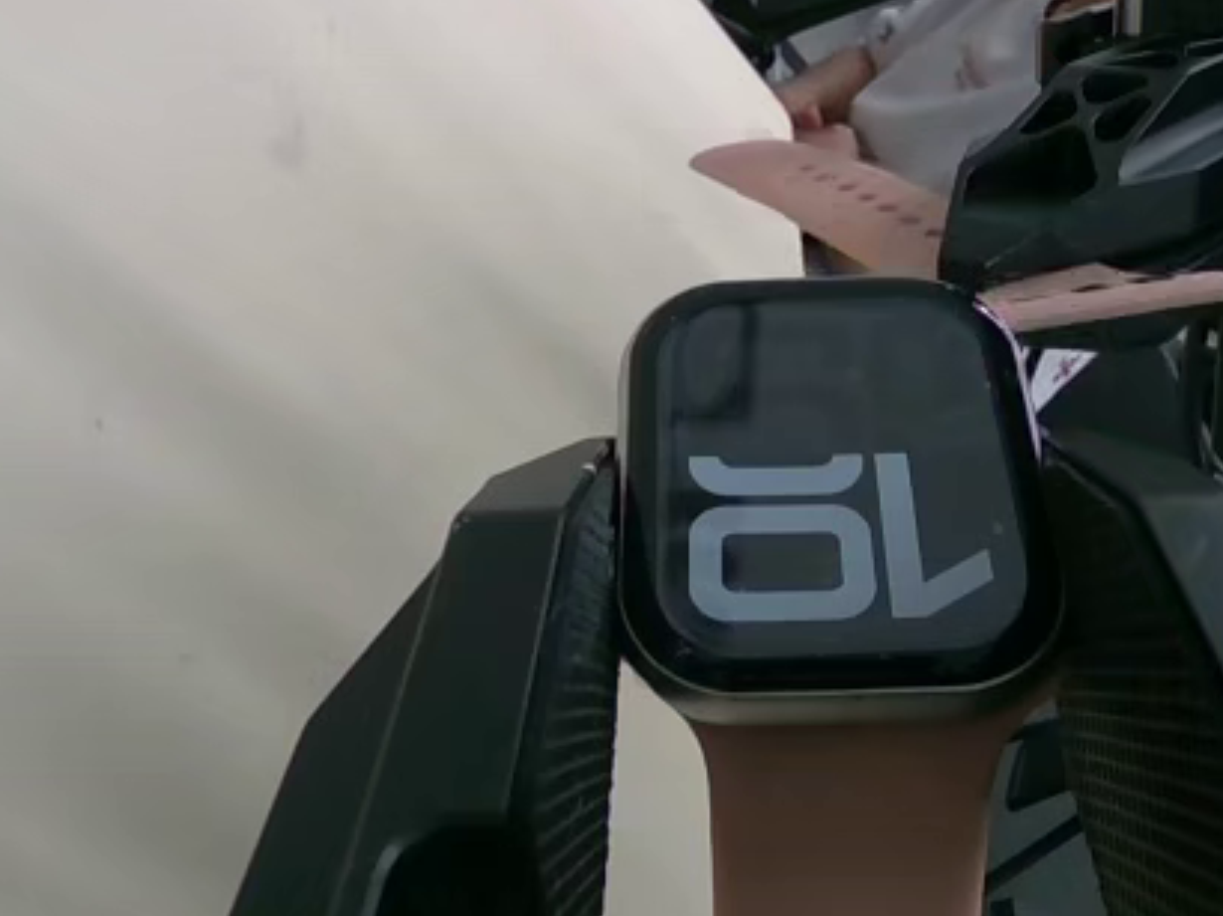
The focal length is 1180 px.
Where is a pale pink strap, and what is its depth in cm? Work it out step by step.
Location: (845, 827)
Endpoints: (713, 910), (981, 894)
Size in the image = √((981 − 713)² + (910 − 894)²) = 268 px
True size ≈ 2.2 cm
Distance from the camera = focal length × true size ÷ size in the image = 1180 × 2.2 ÷ 268 = 9.7 cm
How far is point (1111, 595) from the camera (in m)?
0.080
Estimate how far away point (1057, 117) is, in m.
0.136
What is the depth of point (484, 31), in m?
0.368
